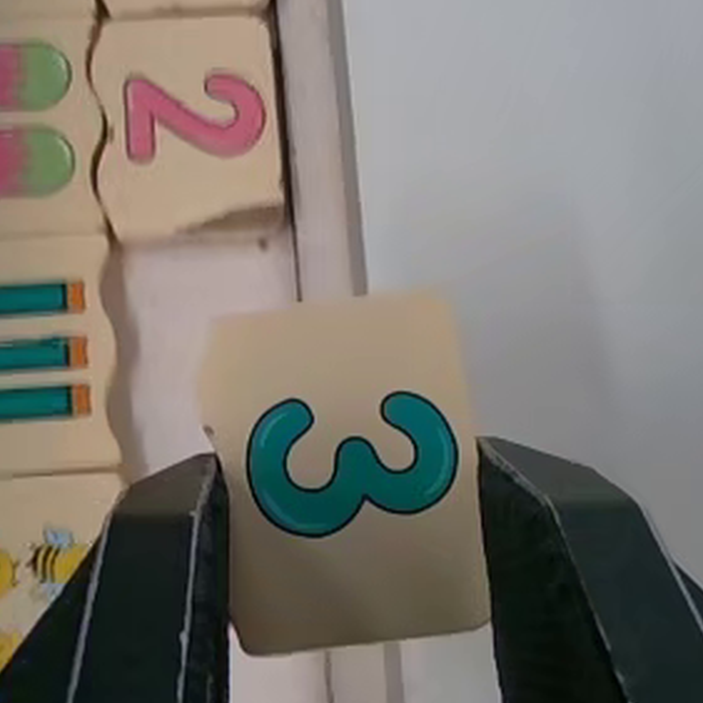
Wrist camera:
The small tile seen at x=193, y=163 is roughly 26 millimetres across.
